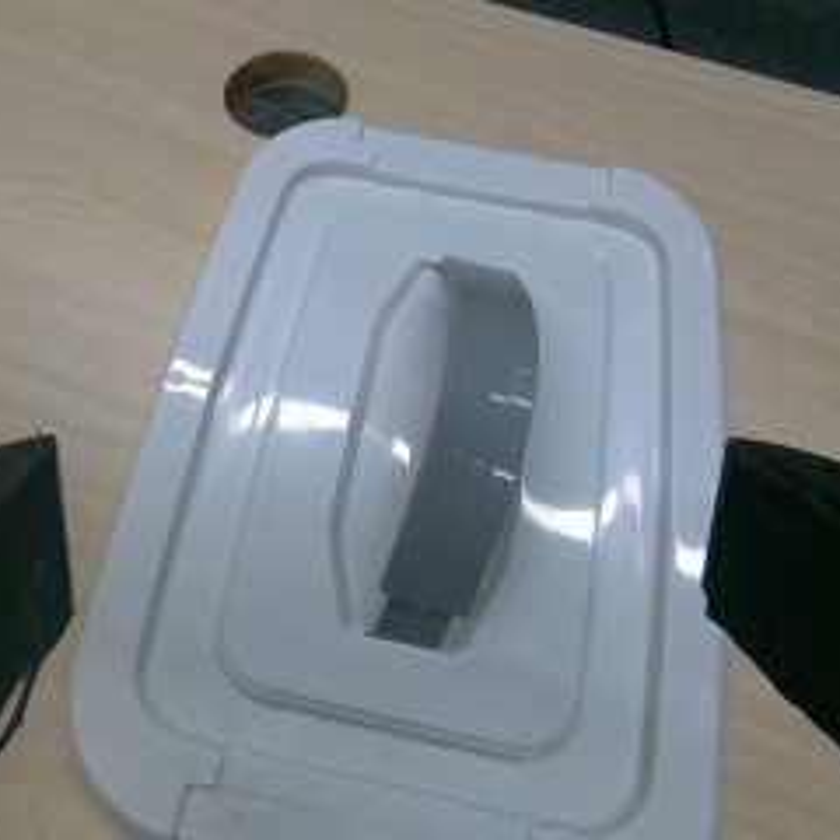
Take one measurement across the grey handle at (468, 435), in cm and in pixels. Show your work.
True size ~ 10.7 cm
Opposite edges: (431, 644), (498, 272)
Size in pixels = sqrt((498 - 431)**2 + (644 - 272)**2) = 378 px
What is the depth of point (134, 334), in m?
0.254
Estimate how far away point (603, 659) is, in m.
0.204
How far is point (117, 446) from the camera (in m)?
0.237
